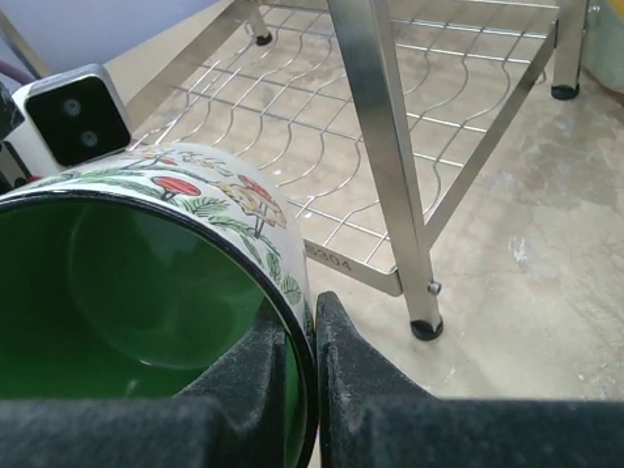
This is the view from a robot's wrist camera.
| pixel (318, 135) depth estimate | 536 millimetres |
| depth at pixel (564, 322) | 348 millimetres |
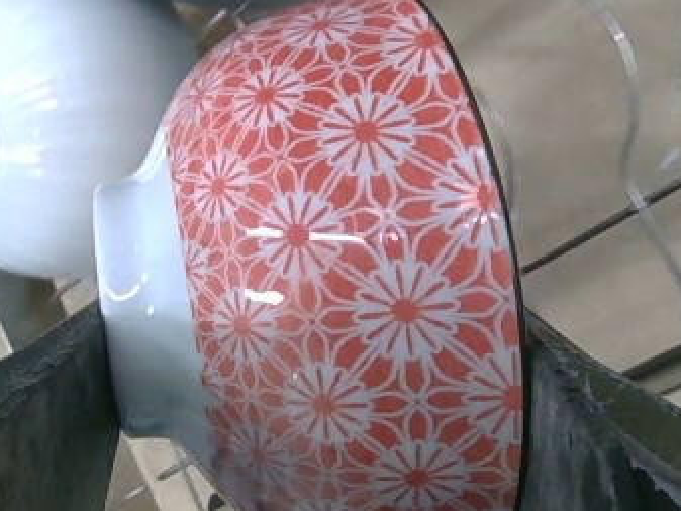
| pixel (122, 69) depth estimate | 238 millimetres |
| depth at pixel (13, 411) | 93 millimetres |
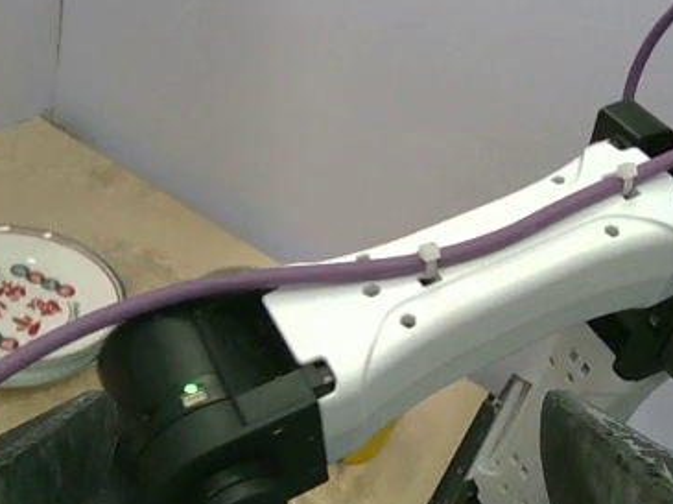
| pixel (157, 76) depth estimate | 931 millimetres |
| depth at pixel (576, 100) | 693 millimetres |
